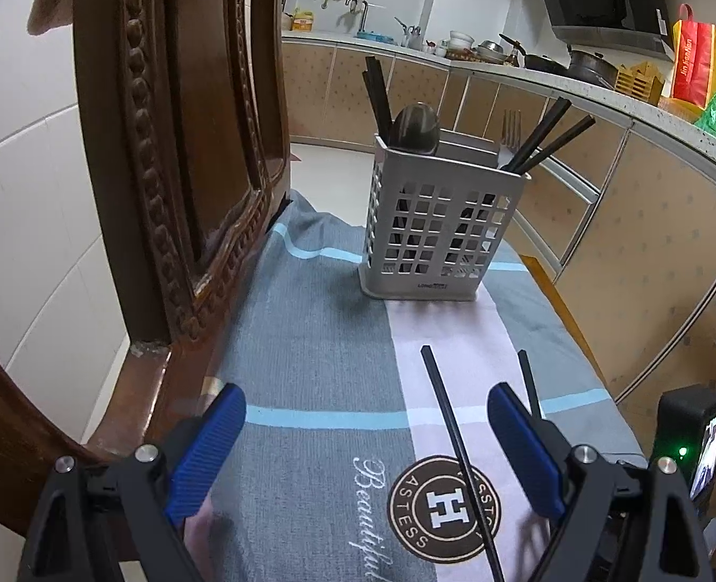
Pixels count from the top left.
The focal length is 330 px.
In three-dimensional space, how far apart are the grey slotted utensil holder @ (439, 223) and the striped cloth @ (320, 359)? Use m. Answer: About 0.161 m.
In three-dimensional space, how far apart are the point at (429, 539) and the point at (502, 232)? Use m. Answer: About 0.280 m.
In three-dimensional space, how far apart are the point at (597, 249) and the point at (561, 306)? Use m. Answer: About 0.437 m.
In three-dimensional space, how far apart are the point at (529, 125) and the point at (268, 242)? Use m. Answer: About 1.083 m.
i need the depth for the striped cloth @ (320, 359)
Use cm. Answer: It's 26.9 cm away.
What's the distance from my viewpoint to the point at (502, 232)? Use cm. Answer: I'd say 30.4 cm.
